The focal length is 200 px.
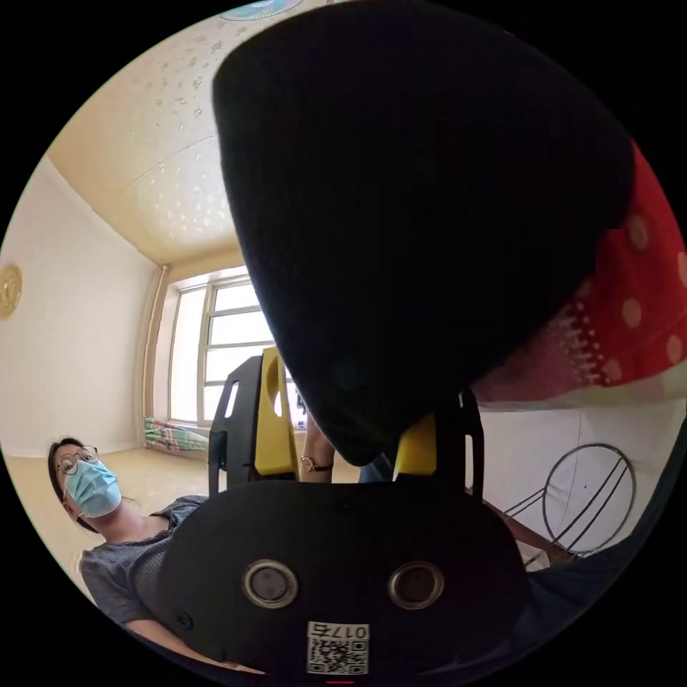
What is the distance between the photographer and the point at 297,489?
4.7cm

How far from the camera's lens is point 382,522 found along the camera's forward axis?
0.040 meters

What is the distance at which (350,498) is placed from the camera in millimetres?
46

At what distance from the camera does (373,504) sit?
1.72 inches
